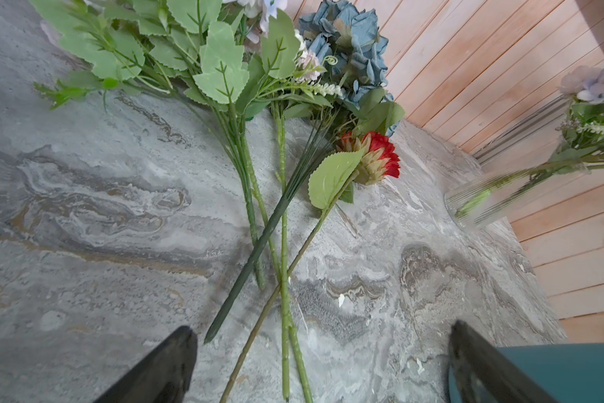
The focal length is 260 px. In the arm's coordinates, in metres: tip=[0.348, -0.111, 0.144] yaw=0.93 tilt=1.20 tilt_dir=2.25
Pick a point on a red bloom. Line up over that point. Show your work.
Red bloom: pixel (378, 155)
Where the gripper would land: (216, 372)
Error right in the picture ≈ 0.132 m
Error up in the picture ≈ 0.211 m
Picture right, in the arm's axes = (cos(yaw), sin(yaw)) = (cos(0.93), sin(0.93)) = (0.598, 0.802)
Picture up, in the arm's axes = (-sin(yaw), cos(yaw)) = (-0.802, 0.598)
Move = error right × picture right + error up × picture up = 0.132 × (0.598, 0.802) + 0.211 × (-0.802, 0.598) = (-0.090, 0.232) m
Target = tip + move = (0.348, -0.111) + (-0.090, 0.232) = (0.258, 0.121) m
Distance to move = √((-0.090)² + 0.232²) = 0.249 m
Lined up before the move (within 0.02 m)? 0.249 ≥ 0.02, so no
